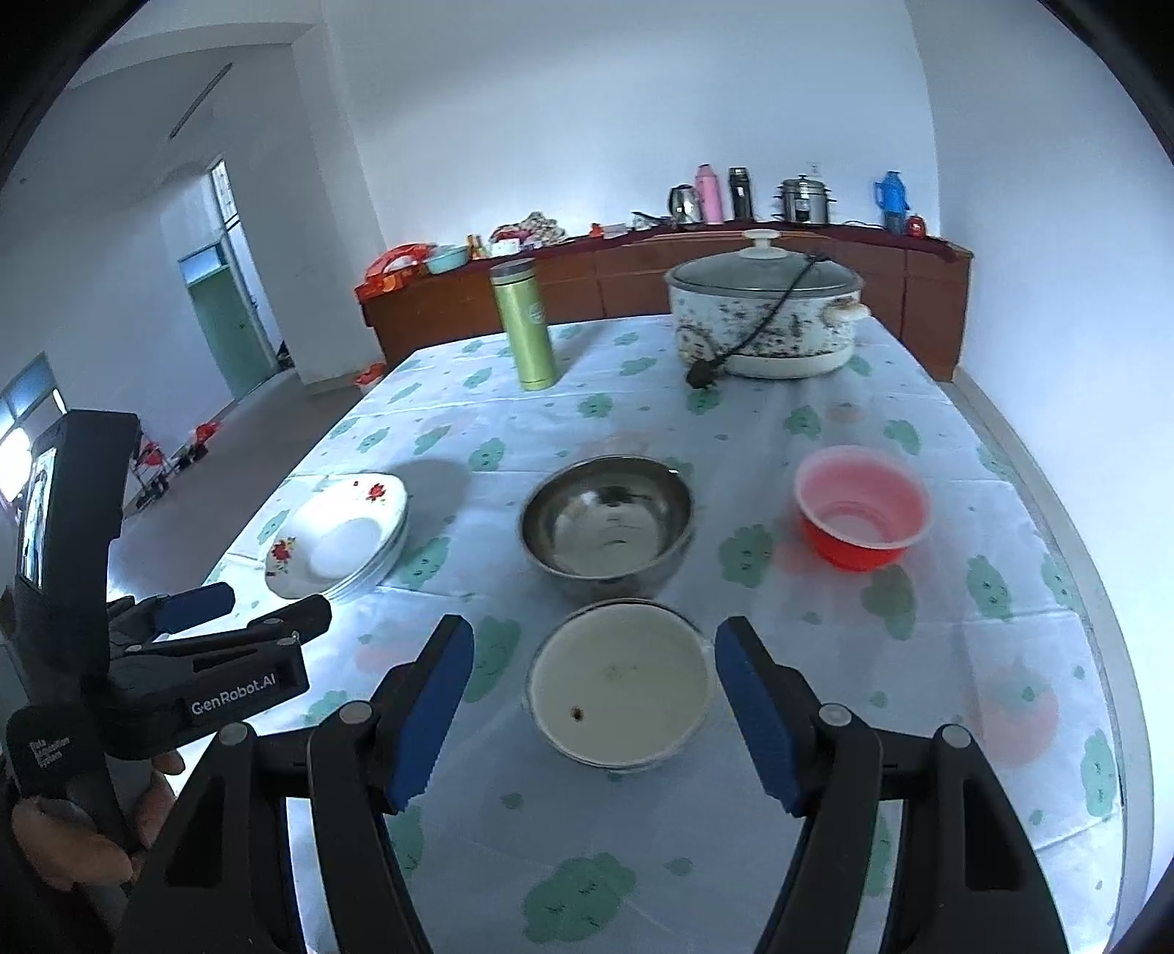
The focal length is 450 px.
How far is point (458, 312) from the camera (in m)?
2.48
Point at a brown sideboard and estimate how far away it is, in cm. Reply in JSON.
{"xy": [915, 279], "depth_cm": 164.6}
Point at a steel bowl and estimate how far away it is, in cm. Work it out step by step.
Location: (609, 525)
Edges: (521, 538), (693, 518)
Apparent size = √((693 - 521)² + (538 - 518)²) = 173 px
True size ≈ 12.4 cm
Distance from the camera = focal length × true size / apparent size = 450 × 12.4 / 173 = 32.3 cm
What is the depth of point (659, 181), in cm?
204.6
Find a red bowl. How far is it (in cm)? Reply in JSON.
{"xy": [862, 505], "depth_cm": 34.1}
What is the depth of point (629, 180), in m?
2.08
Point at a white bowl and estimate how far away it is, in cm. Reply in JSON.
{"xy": [332, 538], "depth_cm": 43.6}
